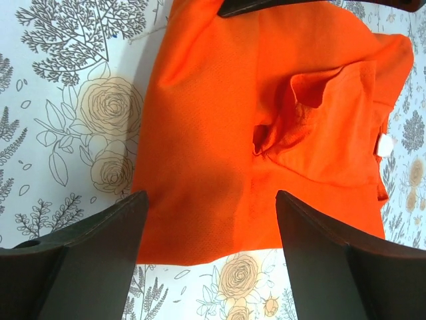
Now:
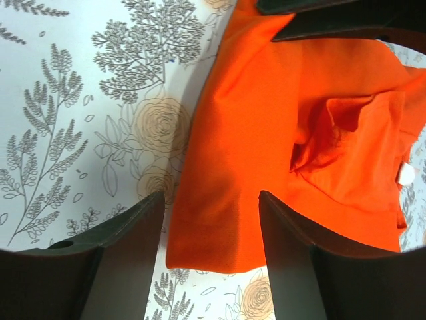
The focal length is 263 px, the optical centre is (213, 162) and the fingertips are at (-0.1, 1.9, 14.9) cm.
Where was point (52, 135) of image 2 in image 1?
out of view
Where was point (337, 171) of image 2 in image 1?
[308, 149]
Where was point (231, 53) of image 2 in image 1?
[175, 31]
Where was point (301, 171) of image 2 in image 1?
[268, 153]
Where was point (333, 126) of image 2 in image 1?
[296, 103]
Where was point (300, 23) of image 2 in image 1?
out of view
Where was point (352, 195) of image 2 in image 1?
[327, 172]
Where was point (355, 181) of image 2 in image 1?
[330, 158]
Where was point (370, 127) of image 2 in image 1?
[341, 101]
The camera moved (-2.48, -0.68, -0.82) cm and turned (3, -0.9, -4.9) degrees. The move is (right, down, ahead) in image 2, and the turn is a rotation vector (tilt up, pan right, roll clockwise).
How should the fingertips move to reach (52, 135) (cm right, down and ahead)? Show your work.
In image 1: out of view, so can't triangulate
Depth by eye ≈ 14.6 cm
Right of the camera ≈ -9.1 cm
Down from the camera ≈ -1.5 cm
From the fingertips = (right, down, depth) - fingertips = (-9.1, -1.5, 14.6) - (-0.1, 1.9, 14.9) = (-9.0, -3.4, -0.3) cm
Between the fingers? no
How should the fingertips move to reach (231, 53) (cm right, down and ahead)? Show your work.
In image 1: (175, 31)
Lens distortion: small
Without the rotation = (175, 31) rotated by (-3, 0.9, 4.9) degrees = (191, 45)
Disparity in x = 191 - 231 = -40 px
Pixels from centre = 191 - 213 = -22 px
Depth = (focal length * move right - pixels from centre * move ahead) / disparity = (263 * (-2.48) - (-22) * (-0.82)) / (-40) = (-652.24 - 18.04) / (-40) = -670.28 / (-40) = 16.8 cm
Right of the camera = (x - centre x) * depth / focal length = (231 - 213) * 16.8 / 263 = 1.1 cm
Down from the camera = (y - centre y) * depth / focal length = (53 - 162) * 16.8 / 263 = -7.0 cm
From the fingertips = (right, down, depth) - fingertips = (1.1, -7.0, 16.8) - (-0.1, 1.9, 14.9) = (1.2, -8.9, 1.9) cm
Between the fingers? no
